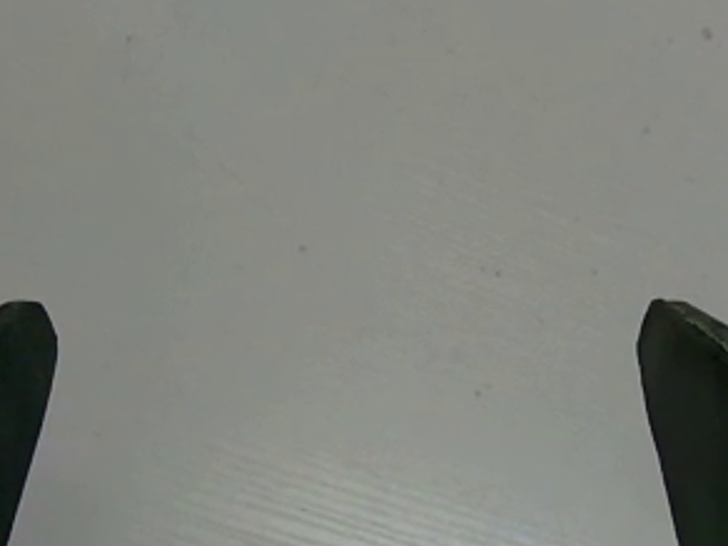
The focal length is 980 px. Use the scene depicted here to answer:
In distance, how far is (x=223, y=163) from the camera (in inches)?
16.78

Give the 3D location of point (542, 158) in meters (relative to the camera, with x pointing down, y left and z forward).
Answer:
(-0.057, -0.087, 0.475)

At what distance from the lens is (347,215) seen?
0.437 meters

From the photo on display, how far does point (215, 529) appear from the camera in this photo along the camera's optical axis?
0.385m

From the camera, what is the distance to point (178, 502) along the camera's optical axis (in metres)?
0.384

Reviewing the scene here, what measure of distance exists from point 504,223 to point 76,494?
22.2 centimetres

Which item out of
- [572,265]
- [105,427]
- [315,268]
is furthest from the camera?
[572,265]

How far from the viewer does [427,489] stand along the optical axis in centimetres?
41.4

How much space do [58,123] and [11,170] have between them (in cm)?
2.9

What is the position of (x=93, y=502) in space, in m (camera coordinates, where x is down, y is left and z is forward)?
(0.086, 0.102, 0.375)

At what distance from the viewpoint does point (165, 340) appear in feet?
1.308

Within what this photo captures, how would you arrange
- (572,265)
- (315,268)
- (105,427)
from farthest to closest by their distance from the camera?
(572,265), (315,268), (105,427)

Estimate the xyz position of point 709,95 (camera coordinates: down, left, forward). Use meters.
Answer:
(-0.096, -0.186, 0.517)

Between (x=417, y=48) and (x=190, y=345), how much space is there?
7.22 inches

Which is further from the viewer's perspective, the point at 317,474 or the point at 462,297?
the point at 462,297

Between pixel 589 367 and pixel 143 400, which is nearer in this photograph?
pixel 143 400

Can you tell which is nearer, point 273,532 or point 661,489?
point 273,532

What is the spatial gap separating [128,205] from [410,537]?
0.180 m

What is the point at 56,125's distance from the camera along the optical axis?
0.409 m

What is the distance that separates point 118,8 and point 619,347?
0.912 ft

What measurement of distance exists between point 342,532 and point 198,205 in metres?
0.148

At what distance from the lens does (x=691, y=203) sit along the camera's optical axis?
1.621 ft

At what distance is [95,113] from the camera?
0.416m
